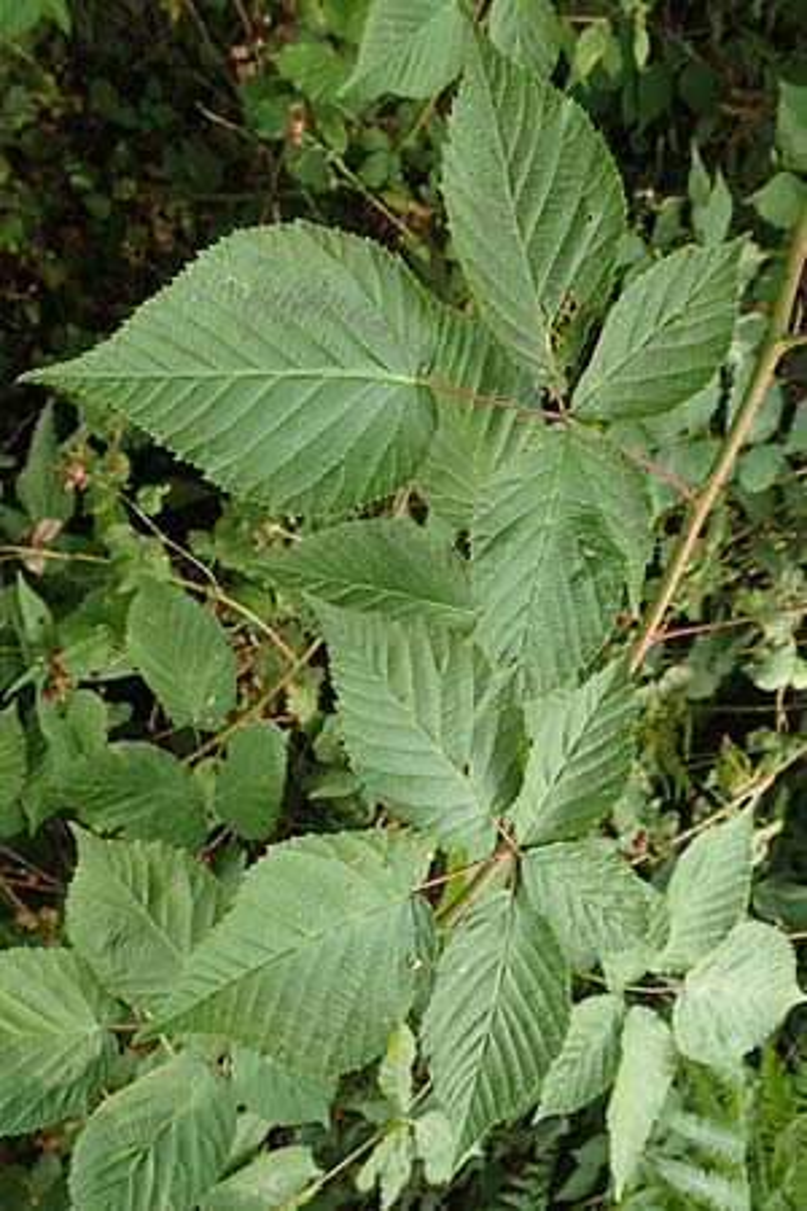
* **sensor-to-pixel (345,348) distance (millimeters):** 564
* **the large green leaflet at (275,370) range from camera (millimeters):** 558
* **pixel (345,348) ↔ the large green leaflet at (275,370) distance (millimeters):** 21
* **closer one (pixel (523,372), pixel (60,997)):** pixel (523,372)
